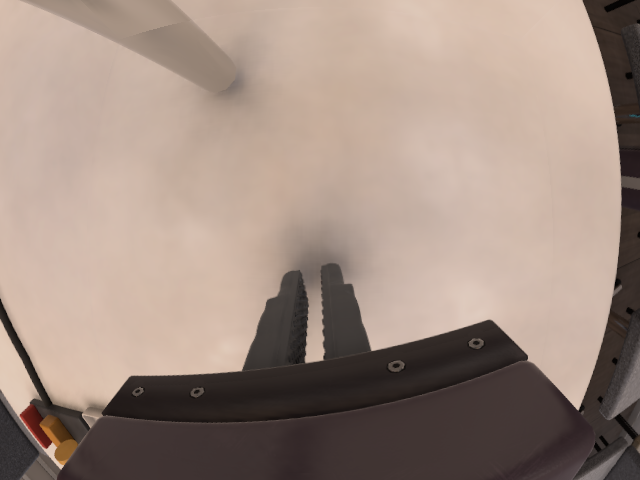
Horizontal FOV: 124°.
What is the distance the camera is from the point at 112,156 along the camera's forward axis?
0.595 ft

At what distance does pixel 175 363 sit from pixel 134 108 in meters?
0.210

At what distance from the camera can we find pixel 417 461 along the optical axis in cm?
3.7

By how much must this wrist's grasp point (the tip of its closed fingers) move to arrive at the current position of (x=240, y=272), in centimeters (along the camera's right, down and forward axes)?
(-5.2, -0.6, 1.5)

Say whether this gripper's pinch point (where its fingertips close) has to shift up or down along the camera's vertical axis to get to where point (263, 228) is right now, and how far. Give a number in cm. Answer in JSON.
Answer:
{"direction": "up", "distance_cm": 3.5}

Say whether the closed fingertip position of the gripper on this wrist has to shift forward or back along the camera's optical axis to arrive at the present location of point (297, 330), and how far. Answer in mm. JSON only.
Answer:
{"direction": "back", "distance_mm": 61}

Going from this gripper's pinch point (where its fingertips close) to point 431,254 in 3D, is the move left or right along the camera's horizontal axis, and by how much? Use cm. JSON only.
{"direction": "right", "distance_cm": 7.9}

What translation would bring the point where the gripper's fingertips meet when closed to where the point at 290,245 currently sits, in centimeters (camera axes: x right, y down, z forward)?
(-1.6, -2.4, 0.9)

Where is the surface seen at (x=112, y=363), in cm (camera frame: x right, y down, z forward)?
(-20.9, 12.5, 23.0)

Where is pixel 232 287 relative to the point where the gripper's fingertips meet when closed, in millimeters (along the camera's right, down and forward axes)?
(-59, 6, 18)

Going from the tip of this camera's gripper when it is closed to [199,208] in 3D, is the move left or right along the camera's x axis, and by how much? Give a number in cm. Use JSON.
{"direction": "left", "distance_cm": 7.8}

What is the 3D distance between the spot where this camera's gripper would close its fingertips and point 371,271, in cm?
4.0

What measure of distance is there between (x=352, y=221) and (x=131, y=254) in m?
0.170

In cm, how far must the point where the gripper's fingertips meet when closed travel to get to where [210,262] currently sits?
7.6

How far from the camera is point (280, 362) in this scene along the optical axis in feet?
0.301

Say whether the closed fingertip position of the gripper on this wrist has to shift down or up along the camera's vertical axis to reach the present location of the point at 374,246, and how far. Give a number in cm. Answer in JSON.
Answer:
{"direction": "up", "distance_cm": 2.4}

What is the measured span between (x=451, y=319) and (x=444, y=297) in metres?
0.021

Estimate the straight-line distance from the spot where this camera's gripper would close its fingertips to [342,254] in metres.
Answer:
0.028

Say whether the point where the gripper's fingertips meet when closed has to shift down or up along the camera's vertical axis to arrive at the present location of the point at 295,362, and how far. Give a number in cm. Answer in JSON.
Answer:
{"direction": "down", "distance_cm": 1.7}

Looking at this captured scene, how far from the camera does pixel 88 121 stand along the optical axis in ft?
0.573
